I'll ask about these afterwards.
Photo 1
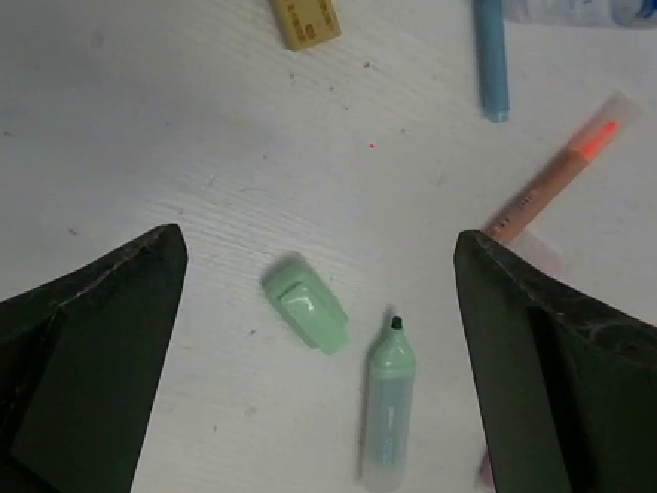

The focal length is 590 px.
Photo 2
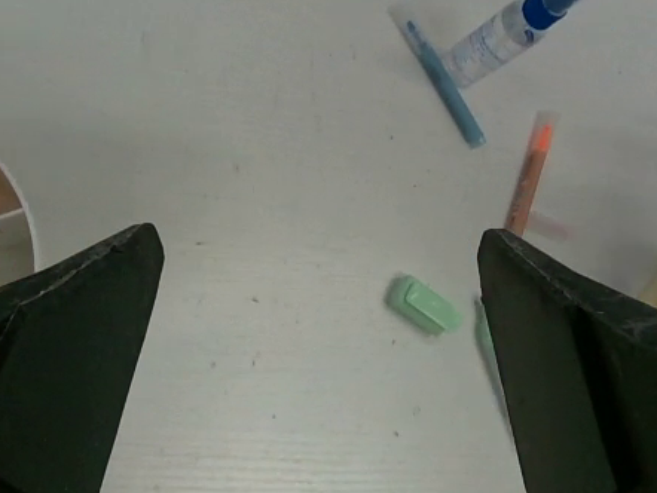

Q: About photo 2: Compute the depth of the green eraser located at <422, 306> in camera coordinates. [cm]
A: 37.0
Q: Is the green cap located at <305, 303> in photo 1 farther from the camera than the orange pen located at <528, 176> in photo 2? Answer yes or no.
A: no
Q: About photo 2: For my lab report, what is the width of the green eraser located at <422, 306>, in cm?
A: 2.6
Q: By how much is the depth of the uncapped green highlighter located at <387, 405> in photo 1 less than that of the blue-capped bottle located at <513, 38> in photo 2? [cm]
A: 7.1
